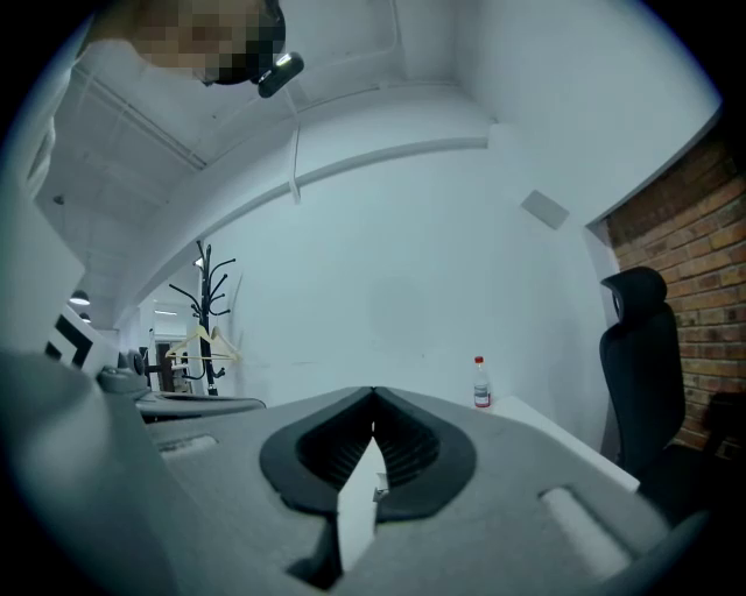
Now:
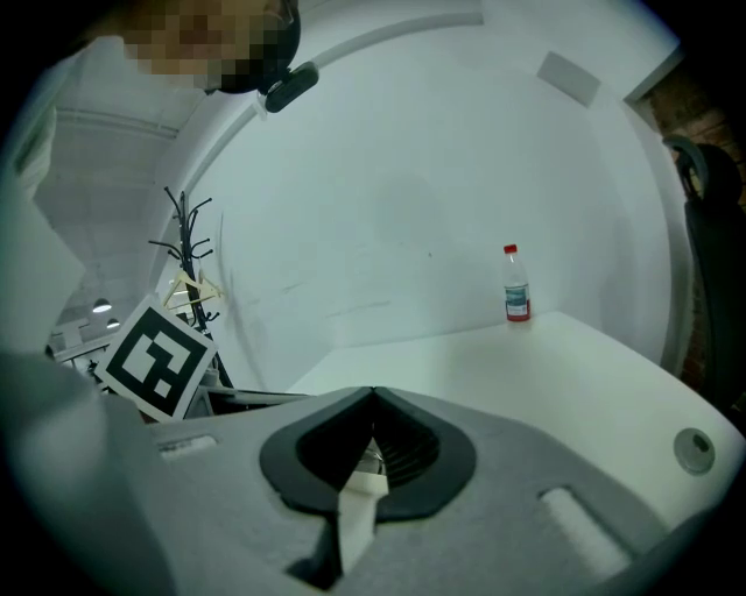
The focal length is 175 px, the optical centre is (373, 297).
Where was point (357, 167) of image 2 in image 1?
[375, 279]
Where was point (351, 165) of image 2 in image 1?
[370, 277]
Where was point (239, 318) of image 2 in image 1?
[242, 377]
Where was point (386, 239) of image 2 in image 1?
[391, 341]
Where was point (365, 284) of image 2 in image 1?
[371, 372]
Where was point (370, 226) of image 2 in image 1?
[380, 329]
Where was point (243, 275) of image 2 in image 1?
[254, 338]
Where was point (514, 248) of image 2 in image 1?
[481, 359]
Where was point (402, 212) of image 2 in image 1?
[406, 323]
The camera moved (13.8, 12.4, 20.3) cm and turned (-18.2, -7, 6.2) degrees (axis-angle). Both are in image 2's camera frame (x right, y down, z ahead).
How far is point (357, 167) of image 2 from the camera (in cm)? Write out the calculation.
In image 1: (375, 279)
Lens distortion: too large to triangulate
Depth ≈ 53.5 cm
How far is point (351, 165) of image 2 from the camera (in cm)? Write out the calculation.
In image 1: (370, 277)
Lens distortion: too large to triangulate
Depth ≈ 54.0 cm
